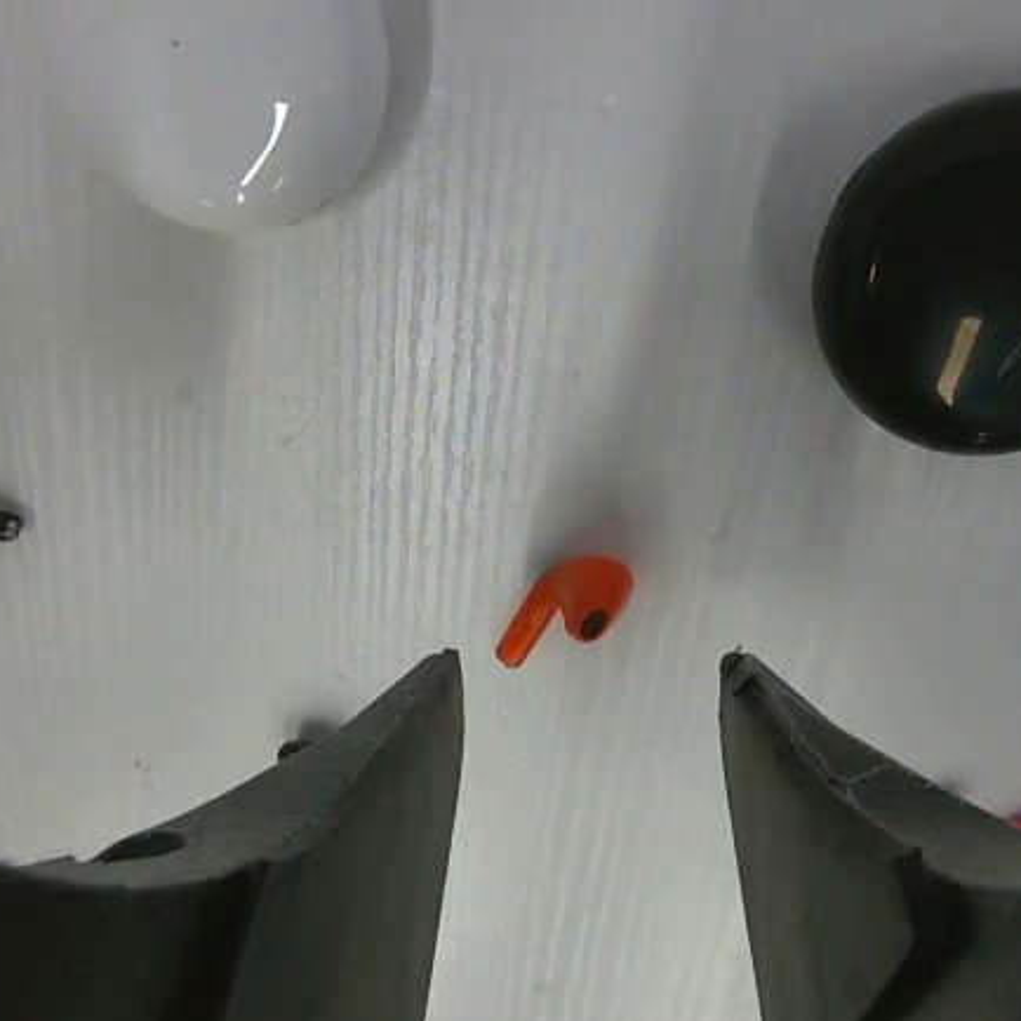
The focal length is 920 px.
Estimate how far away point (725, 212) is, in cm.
14.0
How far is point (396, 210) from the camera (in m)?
0.15
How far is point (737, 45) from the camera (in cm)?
13.1
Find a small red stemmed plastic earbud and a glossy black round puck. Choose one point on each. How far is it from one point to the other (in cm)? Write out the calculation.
Small red stemmed plastic earbud: at (589, 589), depth ≈ 16.3 cm
Glossy black round puck: at (1003, 259), depth ≈ 12.0 cm
Gap in the image plane ≈ 7.1 cm
Depth gap = 16.3 − 12.0 = 4.3 cm
Straight-line distance = √(gap in the image plane² + depth gap²) = √(7.1² + 4.3²) = 8.3 cm
